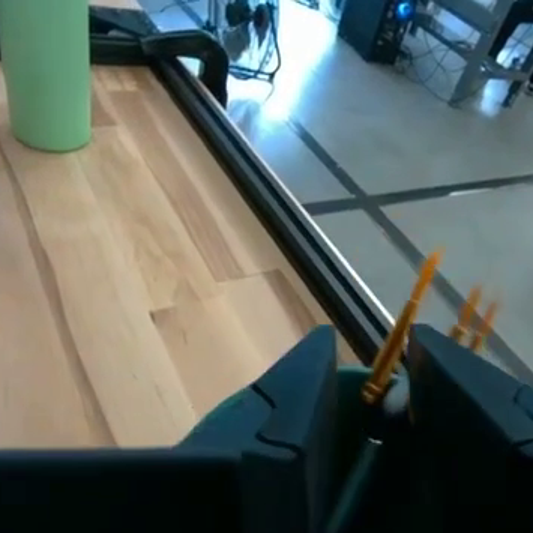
(1) in gripper-cam coordinates, is the black frame rail seen at x=129, y=44 an up move or a down move?
Solution: Up
(2) how far is the black frame rail seen at x=129, y=44 off the gripper centerline, left or right, in millimetres?
Solution: 198 mm to the left
(3) Give the along-axis distance from the fingertip plane to the black frame rail seen at x=129, y=44. [millimetres]
Solution: 388 mm
